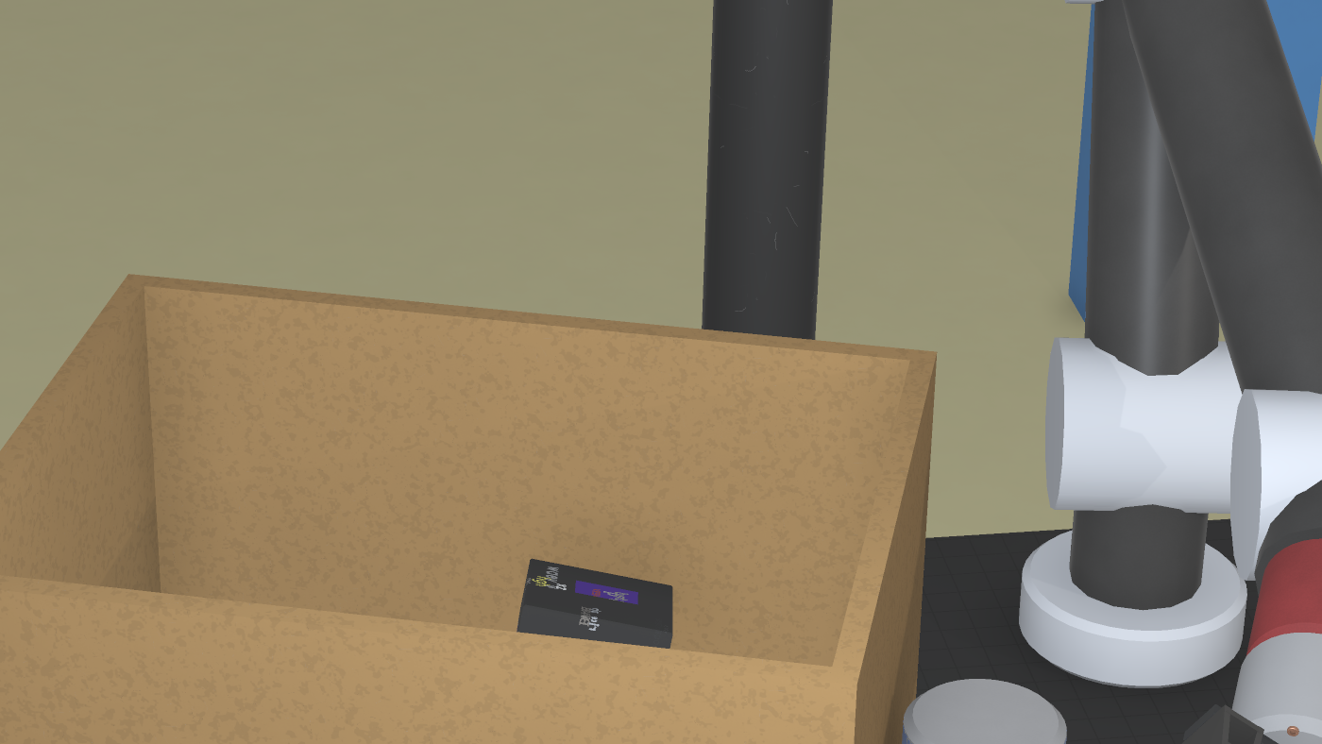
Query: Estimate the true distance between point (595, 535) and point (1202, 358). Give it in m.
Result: 0.32
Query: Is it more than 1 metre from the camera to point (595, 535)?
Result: Yes.
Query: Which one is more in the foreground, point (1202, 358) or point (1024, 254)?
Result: point (1202, 358)
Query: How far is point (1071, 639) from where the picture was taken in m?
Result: 1.82
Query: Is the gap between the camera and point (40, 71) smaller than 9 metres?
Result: Yes.
